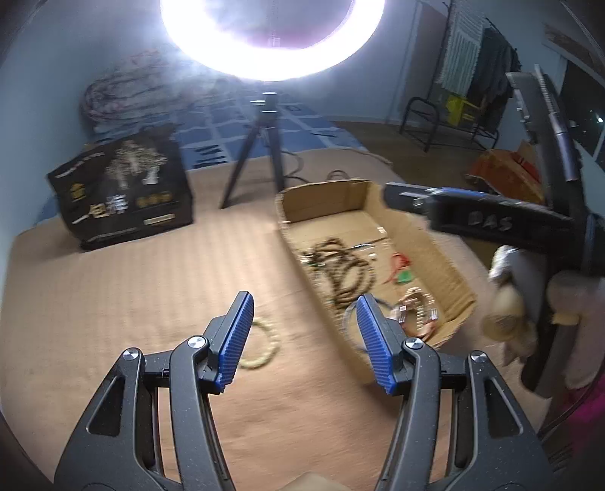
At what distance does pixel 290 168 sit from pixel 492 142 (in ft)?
10.367

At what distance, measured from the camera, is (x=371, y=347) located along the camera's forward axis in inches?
3.31

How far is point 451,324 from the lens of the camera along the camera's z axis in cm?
23.2

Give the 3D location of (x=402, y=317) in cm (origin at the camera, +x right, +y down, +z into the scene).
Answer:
(11.8, 9.5, 24.9)

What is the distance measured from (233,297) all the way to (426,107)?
233.1cm

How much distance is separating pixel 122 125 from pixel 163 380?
1082 mm

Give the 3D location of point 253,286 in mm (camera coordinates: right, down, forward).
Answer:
(-62, 61, 283)

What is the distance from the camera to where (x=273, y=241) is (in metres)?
0.339

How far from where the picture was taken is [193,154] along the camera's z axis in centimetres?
52.4

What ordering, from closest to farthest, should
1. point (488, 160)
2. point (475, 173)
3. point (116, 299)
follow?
point (116, 299) < point (488, 160) < point (475, 173)

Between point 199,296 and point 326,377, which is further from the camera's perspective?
point 199,296

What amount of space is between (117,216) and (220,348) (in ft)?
1.117

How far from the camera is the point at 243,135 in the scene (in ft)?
2.032

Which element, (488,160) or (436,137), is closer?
(488,160)

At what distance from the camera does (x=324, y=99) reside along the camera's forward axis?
158.2cm

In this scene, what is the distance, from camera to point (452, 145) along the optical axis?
74.01 inches

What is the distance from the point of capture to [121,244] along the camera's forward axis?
296 millimetres

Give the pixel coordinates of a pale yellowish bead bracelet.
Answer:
[265, 346]
